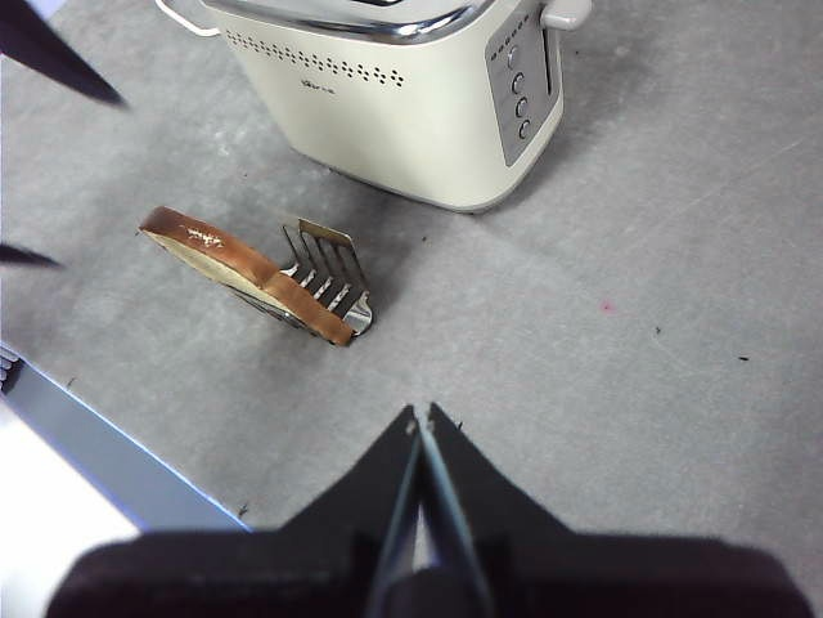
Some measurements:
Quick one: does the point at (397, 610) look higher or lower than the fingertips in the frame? The point at (397, 610) is lower in the frame.
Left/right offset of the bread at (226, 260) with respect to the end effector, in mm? My estimate is 115 millimetres left.
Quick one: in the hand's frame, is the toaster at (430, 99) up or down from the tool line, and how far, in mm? Shift 61 millimetres up.
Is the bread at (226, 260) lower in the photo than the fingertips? No.
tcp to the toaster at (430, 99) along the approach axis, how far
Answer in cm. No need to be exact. Approx. 28 centimetres.
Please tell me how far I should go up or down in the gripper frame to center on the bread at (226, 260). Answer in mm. Move 26 millimetres down.
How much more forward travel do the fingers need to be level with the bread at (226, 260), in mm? 225 millimetres in the pointing direction.
